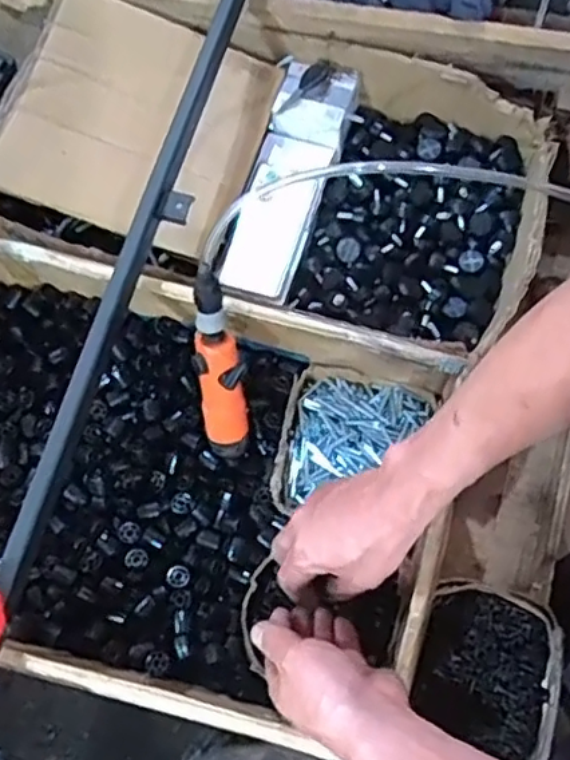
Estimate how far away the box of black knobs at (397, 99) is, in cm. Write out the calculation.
Opposite edges: (259, 28), (471, 361)
Physical size ≈ 43.6 cm
Size in pixels = √((471 - 259)² + (361 - 28)²) = 395 px
Focal length ≈ 760 px
Depth = focal length · physical size / size in pixels = 760 · 43.6 / 395 = 83.9 cm
